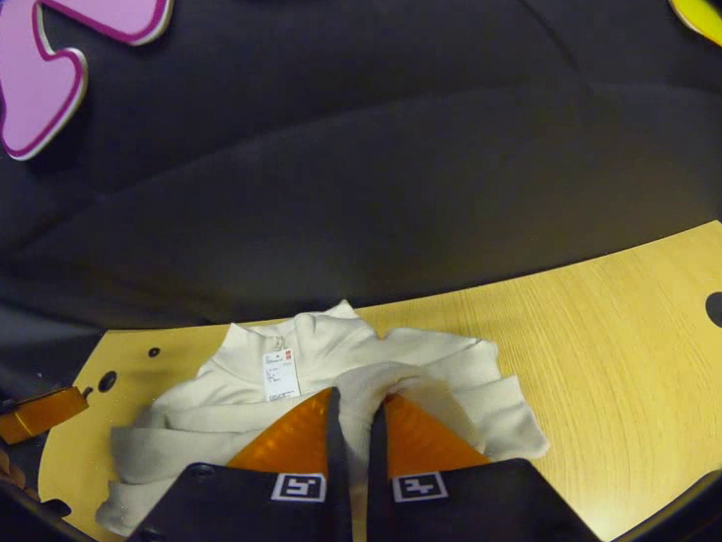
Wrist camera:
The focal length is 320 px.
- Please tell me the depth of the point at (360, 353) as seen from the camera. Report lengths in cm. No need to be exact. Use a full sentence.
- In camera coordinates, the point at (360, 353) has a depth of 30 centimetres.
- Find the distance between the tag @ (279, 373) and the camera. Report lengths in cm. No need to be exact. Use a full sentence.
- Relative to the camera, the tag @ (279, 373) sits at a depth of 31 centimetres.
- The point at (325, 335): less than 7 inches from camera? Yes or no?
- no
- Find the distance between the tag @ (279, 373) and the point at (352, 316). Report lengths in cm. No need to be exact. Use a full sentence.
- The 3D distance between the tag @ (279, 373) and the point at (352, 316) comes to 11 centimetres.
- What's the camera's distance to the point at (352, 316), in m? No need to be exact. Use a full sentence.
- From where the picture was taken, the point at (352, 316) is about 0.35 metres away.
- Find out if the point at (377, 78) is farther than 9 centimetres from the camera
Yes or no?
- yes
